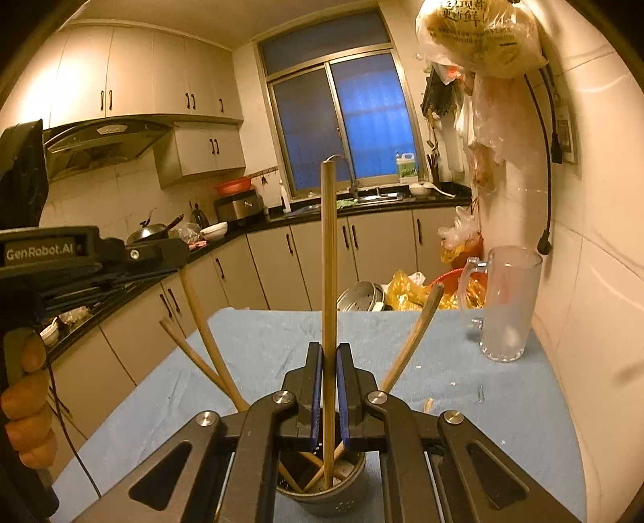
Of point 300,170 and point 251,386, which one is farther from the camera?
point 300,170

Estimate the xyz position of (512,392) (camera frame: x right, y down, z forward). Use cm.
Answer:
(23.6, 13.7, 22.6)

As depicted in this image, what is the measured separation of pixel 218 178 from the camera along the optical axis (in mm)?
1953

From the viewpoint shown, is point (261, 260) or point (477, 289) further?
point (261, 260)

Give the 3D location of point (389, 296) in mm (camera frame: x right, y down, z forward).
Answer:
(198, 38, 753)

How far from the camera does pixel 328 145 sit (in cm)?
177.7

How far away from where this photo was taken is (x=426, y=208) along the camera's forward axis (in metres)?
1.173

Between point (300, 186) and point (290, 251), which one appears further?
point (300, 186)

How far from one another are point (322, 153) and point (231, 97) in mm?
976

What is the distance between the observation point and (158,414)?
29.3 centimetres

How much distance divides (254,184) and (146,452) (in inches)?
83.57

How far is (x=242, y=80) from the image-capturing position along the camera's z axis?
1.559 metres

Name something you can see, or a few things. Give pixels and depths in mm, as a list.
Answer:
- perforated metal holder [322, 495]: 116 mm

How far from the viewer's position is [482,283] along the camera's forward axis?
68.9cm

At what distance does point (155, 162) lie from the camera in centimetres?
133.5

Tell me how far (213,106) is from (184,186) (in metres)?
0.694

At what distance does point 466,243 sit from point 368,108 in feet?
4.439

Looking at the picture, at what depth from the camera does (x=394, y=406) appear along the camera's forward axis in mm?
73
